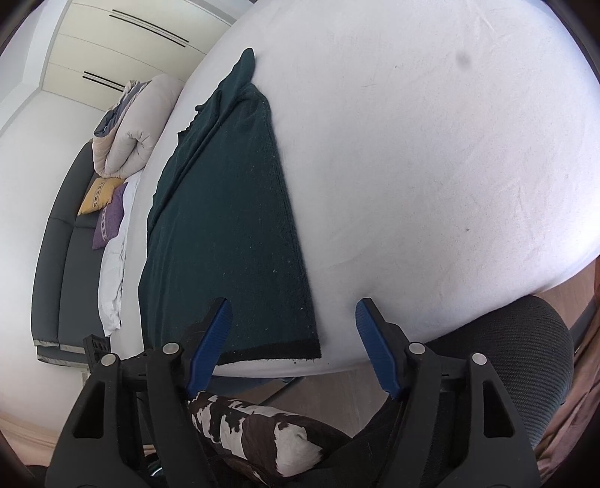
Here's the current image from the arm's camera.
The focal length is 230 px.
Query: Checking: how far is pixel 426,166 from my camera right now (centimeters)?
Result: Close to 11.8 centimetres.
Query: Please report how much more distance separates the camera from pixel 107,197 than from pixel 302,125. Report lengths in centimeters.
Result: Roughly 101.7 centimetres farther from the camera.
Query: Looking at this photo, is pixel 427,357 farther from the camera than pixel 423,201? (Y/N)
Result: N
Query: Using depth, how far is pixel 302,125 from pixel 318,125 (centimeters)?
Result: Around 2.3 centimetres.
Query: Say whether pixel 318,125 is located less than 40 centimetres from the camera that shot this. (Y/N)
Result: Y
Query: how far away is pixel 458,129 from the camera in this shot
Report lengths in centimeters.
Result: It's 10.2 centimetres away.
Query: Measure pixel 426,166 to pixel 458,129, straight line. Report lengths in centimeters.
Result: Straight line: 3.4 centimetres.
